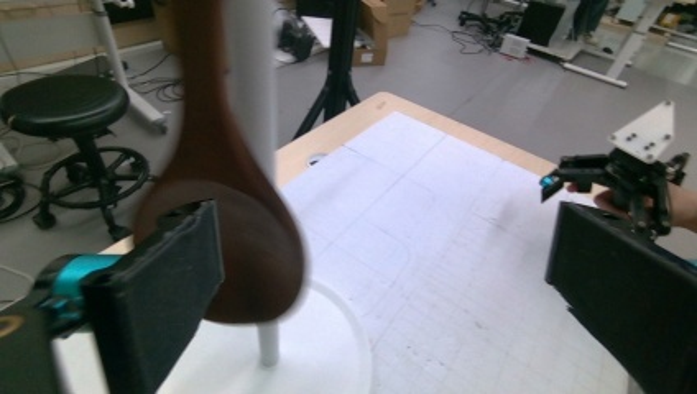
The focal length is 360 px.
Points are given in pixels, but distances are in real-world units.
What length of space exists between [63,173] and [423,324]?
152.2 centimetres

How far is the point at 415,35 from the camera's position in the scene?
10.739 ft

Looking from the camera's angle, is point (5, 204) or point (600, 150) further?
point (600, 150)

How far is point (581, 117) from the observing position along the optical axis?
2445 millimetres

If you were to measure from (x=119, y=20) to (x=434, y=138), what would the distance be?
2.360m

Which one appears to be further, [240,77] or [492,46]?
[492,46]

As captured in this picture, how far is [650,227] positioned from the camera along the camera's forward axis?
41.9 centimetres

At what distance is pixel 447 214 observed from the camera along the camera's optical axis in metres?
0.568

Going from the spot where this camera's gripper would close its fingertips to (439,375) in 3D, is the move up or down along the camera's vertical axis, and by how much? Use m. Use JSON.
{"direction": "down", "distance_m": 0.181}

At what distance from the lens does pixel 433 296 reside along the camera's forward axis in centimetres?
44.9

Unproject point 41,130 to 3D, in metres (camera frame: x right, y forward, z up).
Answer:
(-0.817, 0.942, 0.178)

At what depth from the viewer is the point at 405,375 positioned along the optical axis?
0.371m

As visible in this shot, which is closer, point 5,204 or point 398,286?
point 398,286

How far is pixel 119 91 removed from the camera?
110.8cm

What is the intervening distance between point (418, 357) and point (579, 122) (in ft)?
8.433

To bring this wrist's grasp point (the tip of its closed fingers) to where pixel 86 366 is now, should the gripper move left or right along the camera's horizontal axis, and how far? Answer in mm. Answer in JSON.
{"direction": "left", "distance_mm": 259}

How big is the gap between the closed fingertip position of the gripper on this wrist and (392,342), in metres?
0.324

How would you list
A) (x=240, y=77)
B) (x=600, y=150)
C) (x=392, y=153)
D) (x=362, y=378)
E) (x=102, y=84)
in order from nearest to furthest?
(x=240, y=77), (x=362, y=378), (x=392, y=153), (x=102, y=84), (x=600, y=150)

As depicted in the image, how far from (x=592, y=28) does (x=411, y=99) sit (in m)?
2.722

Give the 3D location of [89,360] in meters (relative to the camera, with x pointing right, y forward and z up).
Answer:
(-0.250, 0.341, -0.158)

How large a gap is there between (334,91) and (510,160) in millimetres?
1023

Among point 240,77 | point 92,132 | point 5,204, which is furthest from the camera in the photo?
point 5,204

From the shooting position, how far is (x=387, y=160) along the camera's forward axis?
2.147 feet

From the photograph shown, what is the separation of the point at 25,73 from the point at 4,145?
2.300ft

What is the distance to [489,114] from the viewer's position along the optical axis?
2.279m

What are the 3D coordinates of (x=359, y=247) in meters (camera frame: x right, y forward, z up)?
(0.014, 0.493, -0.069)

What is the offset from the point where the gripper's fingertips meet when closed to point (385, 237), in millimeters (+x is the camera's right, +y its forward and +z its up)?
(43, 400, -50)
